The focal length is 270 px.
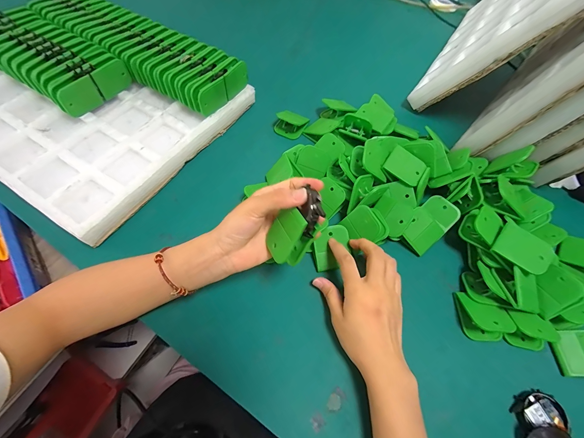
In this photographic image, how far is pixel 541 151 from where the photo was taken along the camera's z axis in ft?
1.299

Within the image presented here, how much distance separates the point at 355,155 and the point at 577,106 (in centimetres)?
25.9

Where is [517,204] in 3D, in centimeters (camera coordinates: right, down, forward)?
(29.7, -1.9, 35.7)

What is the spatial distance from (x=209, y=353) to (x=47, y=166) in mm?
343

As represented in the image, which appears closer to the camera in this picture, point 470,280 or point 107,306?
point 107,306

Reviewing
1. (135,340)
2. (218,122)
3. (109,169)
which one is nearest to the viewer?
(109,169)

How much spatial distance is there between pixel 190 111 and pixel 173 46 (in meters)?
0.109

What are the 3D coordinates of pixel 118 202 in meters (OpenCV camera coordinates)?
(-0.223, -0.022, 0.349)

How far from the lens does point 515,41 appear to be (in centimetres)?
36.1

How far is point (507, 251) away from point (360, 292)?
0.188 m

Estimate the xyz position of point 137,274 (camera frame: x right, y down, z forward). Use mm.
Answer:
(-163, 59, 288)

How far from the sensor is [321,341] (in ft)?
1.029

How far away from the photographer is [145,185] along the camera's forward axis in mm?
370

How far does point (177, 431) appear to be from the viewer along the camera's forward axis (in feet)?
1.145

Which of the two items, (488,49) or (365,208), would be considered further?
(488,49)

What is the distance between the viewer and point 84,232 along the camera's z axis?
32.8cm

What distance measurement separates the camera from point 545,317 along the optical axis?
0.317 meters

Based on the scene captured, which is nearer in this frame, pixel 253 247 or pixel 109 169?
pixel 253 247

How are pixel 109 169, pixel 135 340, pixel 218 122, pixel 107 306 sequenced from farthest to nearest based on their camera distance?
pixel 135 340
pixel 218 122
pixel 109 169
pixel 107 306

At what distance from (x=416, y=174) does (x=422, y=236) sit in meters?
0.087

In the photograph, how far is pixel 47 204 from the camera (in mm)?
347

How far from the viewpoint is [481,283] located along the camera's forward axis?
345 mm

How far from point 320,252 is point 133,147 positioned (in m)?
0.317
